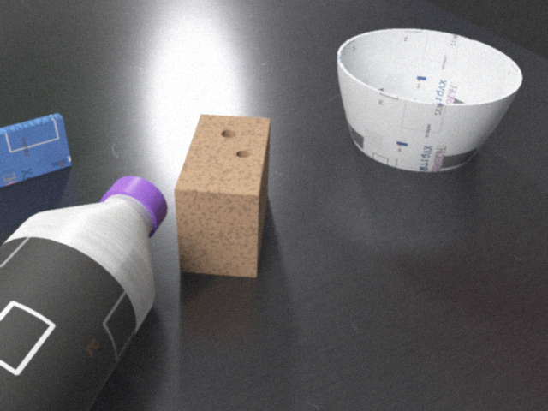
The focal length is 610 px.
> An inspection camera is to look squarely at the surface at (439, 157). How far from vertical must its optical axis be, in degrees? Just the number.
71
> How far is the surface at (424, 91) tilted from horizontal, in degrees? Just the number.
71
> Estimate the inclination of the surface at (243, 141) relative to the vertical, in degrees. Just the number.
90
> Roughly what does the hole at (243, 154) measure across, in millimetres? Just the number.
7
